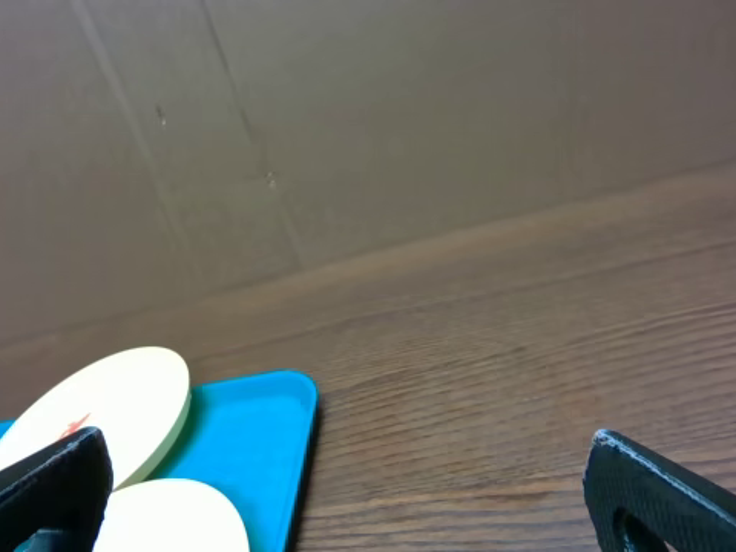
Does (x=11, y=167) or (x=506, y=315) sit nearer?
(x=506, y=315)

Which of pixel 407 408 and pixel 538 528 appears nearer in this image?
pixel 538 528

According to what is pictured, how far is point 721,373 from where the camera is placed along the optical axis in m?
0.316

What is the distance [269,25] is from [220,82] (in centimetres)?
8.4

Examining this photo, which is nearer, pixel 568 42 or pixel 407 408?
pixel 407 408

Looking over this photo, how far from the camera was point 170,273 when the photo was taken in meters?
0.665

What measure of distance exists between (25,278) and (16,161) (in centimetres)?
17.2

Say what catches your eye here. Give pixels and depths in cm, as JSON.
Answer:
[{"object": "cardboard wall", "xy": [318, 124], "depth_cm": 56.8}]

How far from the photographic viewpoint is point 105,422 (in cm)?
44.3

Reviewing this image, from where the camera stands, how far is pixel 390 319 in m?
0.482

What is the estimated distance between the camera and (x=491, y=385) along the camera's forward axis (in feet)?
1.196

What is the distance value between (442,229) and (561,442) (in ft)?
1.137

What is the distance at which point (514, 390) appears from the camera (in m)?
0.354

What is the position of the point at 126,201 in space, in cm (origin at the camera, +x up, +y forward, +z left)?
(9.6, 62.4, 31.1)

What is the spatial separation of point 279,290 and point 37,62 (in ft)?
1.270

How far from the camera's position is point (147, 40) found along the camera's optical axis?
0.538 metres

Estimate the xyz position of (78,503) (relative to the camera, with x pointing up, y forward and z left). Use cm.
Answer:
(-3.9, 8.3, 5.0)

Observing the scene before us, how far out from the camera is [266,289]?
0.629 meters
